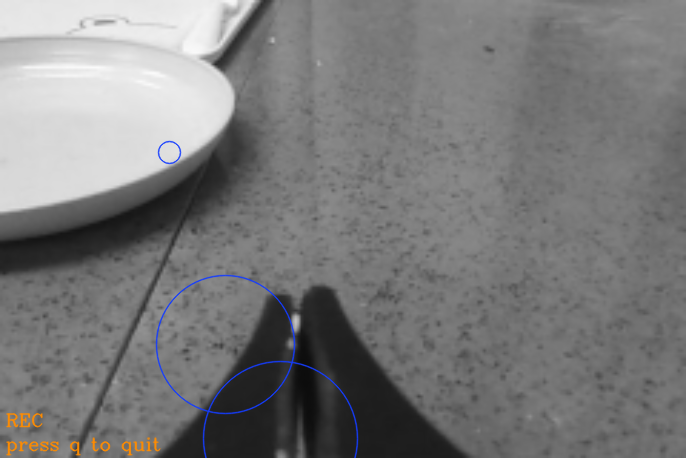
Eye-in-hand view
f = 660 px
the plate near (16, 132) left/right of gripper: Left
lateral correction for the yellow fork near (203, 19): Left
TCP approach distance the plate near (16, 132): 21.8 centimeters
